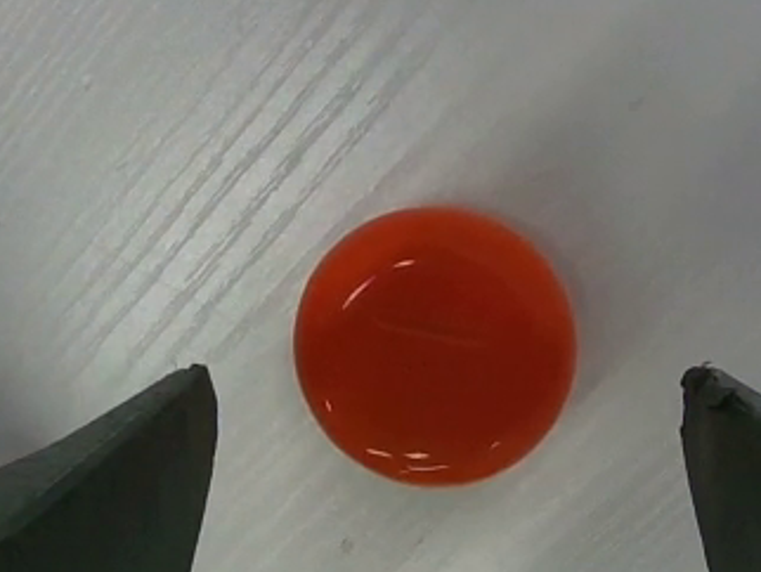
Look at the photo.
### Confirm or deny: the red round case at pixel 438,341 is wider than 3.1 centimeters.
yes

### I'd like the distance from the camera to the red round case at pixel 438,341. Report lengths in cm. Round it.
15 centimeters

